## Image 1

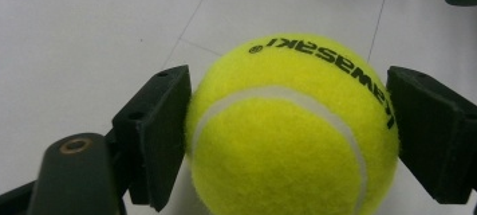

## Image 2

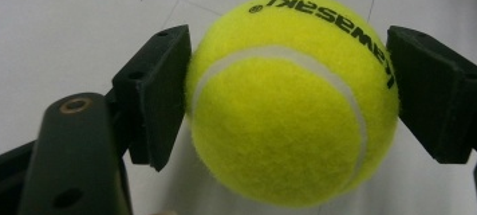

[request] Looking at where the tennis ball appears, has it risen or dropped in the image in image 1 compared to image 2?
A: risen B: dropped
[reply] B
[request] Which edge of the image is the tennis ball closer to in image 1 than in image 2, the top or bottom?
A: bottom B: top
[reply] A
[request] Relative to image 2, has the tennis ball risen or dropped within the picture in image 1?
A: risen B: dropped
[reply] B
